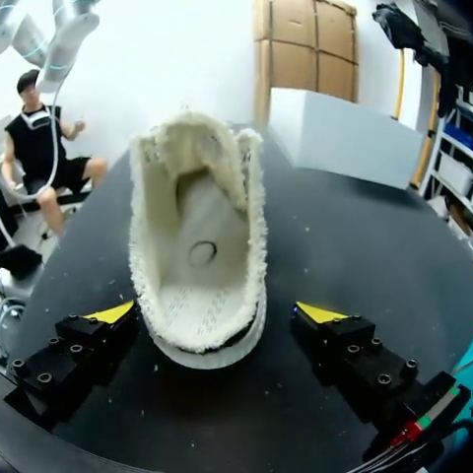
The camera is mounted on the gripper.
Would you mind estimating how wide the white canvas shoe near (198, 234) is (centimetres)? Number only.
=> 8
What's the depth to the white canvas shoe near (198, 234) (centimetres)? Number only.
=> 18
